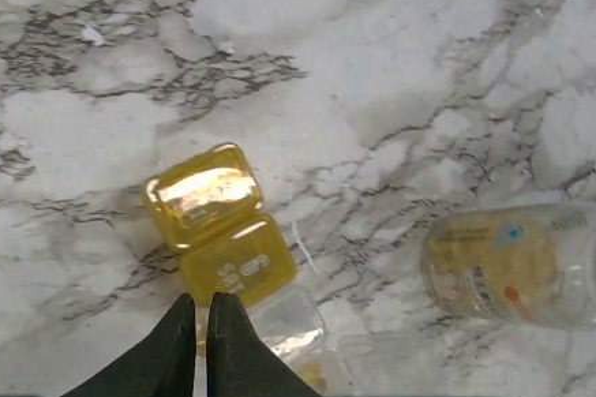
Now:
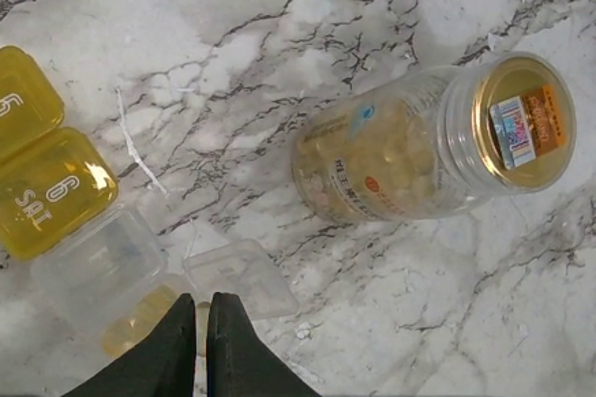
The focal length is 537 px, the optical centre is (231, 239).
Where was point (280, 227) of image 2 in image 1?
[405, 312]
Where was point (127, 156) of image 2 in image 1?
[291, 236]
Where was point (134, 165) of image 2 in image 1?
[295, 245]
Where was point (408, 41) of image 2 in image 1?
[527, 159]
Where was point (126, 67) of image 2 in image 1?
[299, 160]
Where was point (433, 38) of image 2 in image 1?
[548, 158]
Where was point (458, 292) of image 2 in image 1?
[549, 389]
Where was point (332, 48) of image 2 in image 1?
[464, 159]
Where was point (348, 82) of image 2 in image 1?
[474, 190]
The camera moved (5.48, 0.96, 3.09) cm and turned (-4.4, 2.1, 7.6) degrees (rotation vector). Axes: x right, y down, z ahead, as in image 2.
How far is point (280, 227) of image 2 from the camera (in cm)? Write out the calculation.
In image 1: (405, 312)
Lens distortion: small
With the camera's turn undone = (405, 312) rotated by (4.4, -2.1, -7.6) degrees = (388, 248)
Parallax in x = 388 − 280 = 108 px
Pixels from centre = 388 − 231 = 157 px
Depth = (focal length × move right − pixels from centre × move ahead) ÷ parallax = (537 × 5.48 − 157 × 3.09) ÷ 108 = (2942.76 − 485.13) ÷ 108 = 2457.63 ÷ 108 = 22.8 cm
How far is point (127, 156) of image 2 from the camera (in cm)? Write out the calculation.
In image 1: (291, 236)
Lens distortion: small
With the camera's turn undone = (291, 236) rotated by (4.4, -2.1, -7.6) degrees = (268, 188)
Parallax in x = 268 − 127 = 141 px
Pixels from centre = 268 − 231 = 37 px
Depth = (focal length × move right − pixels from centre × move ahead) ÷ parallax = (537 × 5.48 − 37 × 3.09) ÷ 141 = (2942.76 − 114.33) ÷ 141 = 2828.43 ÷ 141 = 20.1 cm
